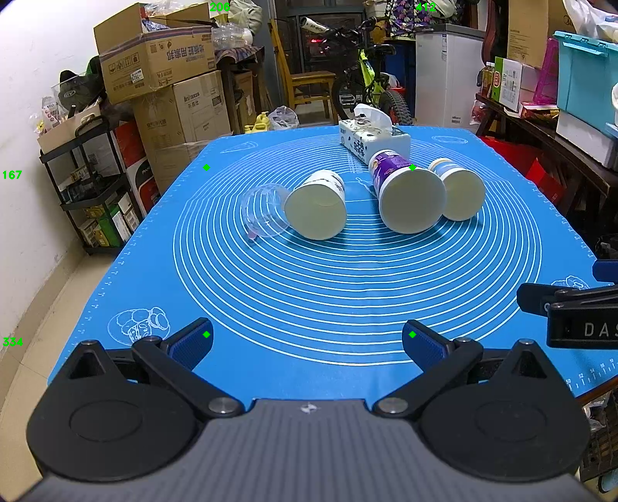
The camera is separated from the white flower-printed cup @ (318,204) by 0.31 m.
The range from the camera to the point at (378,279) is 0.28 m.
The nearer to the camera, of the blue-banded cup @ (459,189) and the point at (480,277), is the point at (480,277).
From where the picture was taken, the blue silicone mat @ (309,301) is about 0.27 m away.
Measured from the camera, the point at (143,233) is 0.38 m away.
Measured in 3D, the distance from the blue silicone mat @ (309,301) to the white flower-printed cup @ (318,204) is 0.11 m.
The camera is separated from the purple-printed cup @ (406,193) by 0.30 m.
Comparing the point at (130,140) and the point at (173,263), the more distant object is the point at (130,140).
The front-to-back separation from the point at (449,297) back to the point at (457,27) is 0.75 m.
